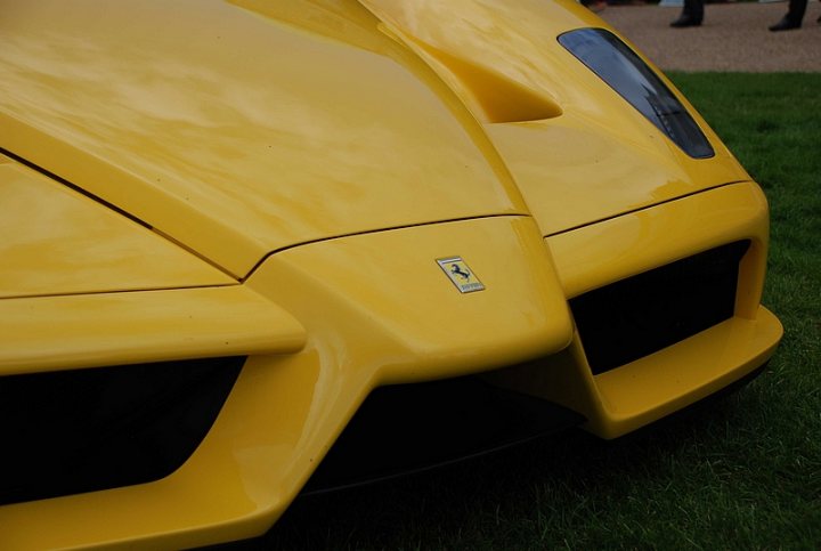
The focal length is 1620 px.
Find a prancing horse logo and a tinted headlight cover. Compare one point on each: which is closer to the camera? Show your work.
Prancing horse logo: at (460, 274), depth ≈ 235.1 cm
Tinted headlight cover: at (637, 86), depth ≈ 300.7 cm
Compare the depths: 235.1 < 300.7
Closer: prancing horse logo
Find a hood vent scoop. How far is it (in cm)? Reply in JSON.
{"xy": [482, 86], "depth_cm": 292.0}
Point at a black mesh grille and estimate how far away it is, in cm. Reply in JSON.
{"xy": [657, 307], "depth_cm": 271.1}
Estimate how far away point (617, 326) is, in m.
2.664
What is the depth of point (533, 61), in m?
2.978
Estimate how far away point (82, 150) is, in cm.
236.0
